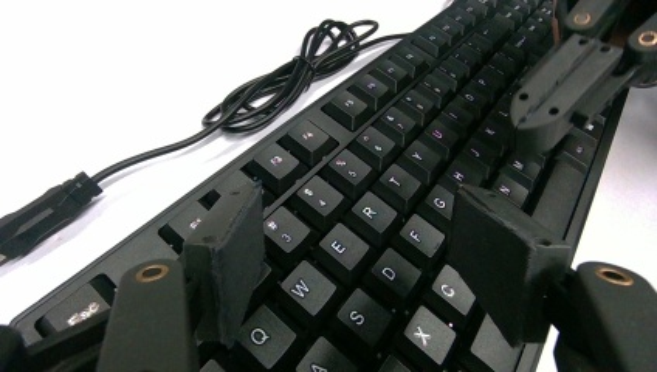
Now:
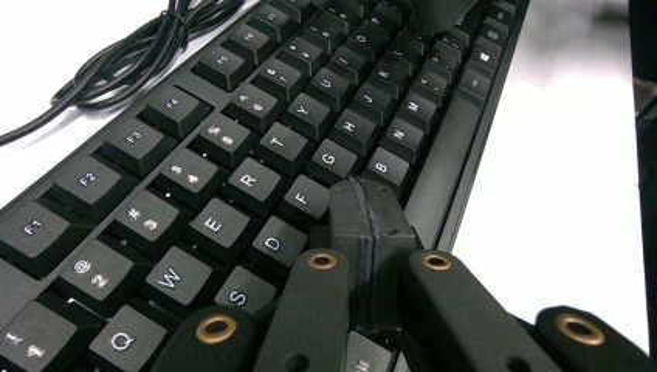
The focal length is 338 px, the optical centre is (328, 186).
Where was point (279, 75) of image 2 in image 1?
[397, 121]
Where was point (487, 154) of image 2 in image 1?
[586, 221]
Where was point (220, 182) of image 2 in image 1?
[345, 210]
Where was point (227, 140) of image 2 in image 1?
[351, 173]
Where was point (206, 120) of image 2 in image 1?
[332, 153]
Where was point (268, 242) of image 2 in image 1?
[385, 271]
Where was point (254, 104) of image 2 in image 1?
[375, 145]
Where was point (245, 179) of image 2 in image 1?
[366, 210]
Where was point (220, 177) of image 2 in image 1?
[344, 206]
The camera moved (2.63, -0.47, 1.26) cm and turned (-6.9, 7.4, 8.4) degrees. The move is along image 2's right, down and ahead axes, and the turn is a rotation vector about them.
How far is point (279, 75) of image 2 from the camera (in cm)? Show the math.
Match in image 1: (397, 121)
Lens distortion: small
With the camera's turn undone = (397, 121) rotated by (6.9, -7.4, -8.4) degrees = (341, 73)
Disparity in x = 341 - 279 = 62 px
Pixels from centre = 341 - 328 = 13 px
Depth = (focal length * move right - pixels from centre * move ahead) / disparity = (338 * 2.63 - 13 * 1.26) / 62 = (888.94 - 16.38) / 62 = 872.56 / 62 = 14.1 cm
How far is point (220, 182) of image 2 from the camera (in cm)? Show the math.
Match in image 1: (345, 210)
Lens distortion: small
With the camera's turn undone = (345, 210) rotated by (6.9, -7.4, -8.4) degrees = (302, 170)
Disparity in x = 302 - 220 = 82 px
Pixels from centre = 302 - 328 = -26 px
Depth = (focal length * move right - pixels from centre * move ahead) / disparity = (338 * 2.63 - (-26) * 1.26) / 82 = (888.94 - (-32.76)) / 82 = 921.7 / 82 = 11.2 cm
